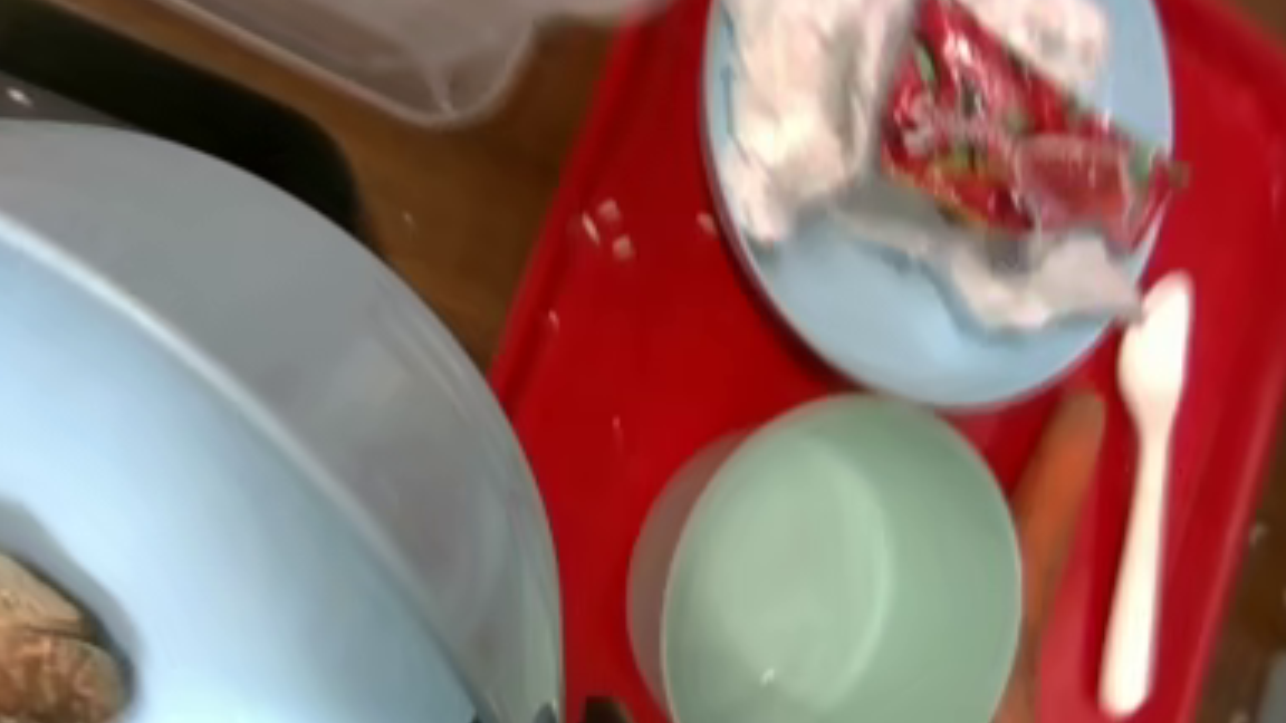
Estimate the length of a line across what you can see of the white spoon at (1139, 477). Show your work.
True span ≈ 15.8 cm
Edges: (1113, 713), (1161, 281)
Span in the image = √((1161 - 1113)² + (713 - 281)²) = 435 px
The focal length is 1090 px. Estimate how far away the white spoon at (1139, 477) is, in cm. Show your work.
Distance from the camera = focal length · true span / span in the image = 1090 · 15.8 / 435 = 39.6 cm
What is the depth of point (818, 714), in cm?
33.5
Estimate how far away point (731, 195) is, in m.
0.32
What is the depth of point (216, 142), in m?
0.26
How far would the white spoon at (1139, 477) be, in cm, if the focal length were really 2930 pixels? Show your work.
Distance from the camera = focal length · true span / span in the image = 2930 · 15.8 / 435 = 106.4 cm
